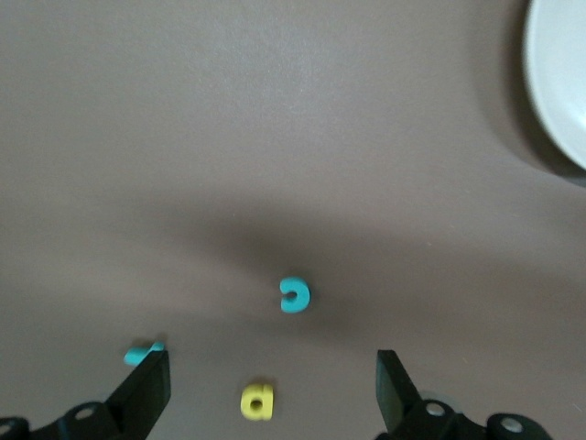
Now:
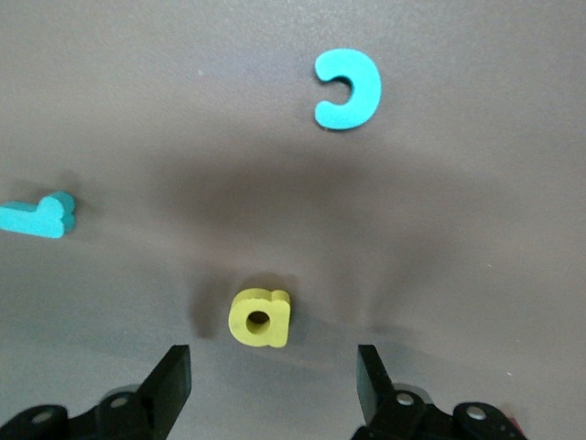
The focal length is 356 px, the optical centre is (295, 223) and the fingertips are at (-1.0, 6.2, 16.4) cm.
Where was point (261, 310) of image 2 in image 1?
[257, 398]
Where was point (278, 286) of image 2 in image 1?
[266, 382]
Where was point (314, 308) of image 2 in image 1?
[287, 394]
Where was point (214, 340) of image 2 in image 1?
[232, 417]
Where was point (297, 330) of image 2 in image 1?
[277, 408]
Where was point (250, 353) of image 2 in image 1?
[252, 425]
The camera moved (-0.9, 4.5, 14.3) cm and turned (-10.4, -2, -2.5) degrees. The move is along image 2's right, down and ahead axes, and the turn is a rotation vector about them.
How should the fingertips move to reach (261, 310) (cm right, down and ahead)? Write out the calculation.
Match in image 1: (257, 398)
Lens distortion: small
Without the rotation = (257, 398) rotated by (10.4, 2, 2.5) degrees = (266, 322)
Shift in y = 322 - 310 = 12 px
Pixels from centre = 322 - 223 = 99 px
Depth = (focal length · move down - pixels from centre · move ahead) / shift = (356 · 4.5 - 99 · 14.3) / 12 = (1602 - 1415.7) / 12 = 186.3 / 12 = 15.5 cm
Right of the camera = (x - centre x) · depth / focal length = (261 - 295) · 15.5 / 356 = -1.5 cm
Down from the camera = (y - centre y) · depth / focal length = (310 - 223) · 15.5 / 356 = 3.8 cm
From the fingertips = (right, down, depth) - fingertips = (-1.5, 3.8, 15.5) - (-1.0, 6.2, 16.4) = (-0.5, -2.4, -0.9) cm
Is that point where the fingertips would close? no
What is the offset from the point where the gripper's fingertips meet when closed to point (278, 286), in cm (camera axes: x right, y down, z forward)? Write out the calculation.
Match in image 1: (266, 382)
Lens distortion: small, but there's too little parallax to triangulate reliably
Estimated depth ≈ 14.8 cm
Right of the camera = (x - centre x) · depth / focal length = (278 - 295) · 14.8 / 356 = -0.7 cm
Down from the camera = (y - centre y) · depth / focal length = (286 - 223) · 14.8 / 356 = 2.6 cm
From the fingertips = (right, down, depth) - fingertips = (-0.7, 2.6, 14.8) - (-1.0, 6.2, 16.4) = (0.3, -3.6, -1.6) cm
Is that point where the fingertips would close? no
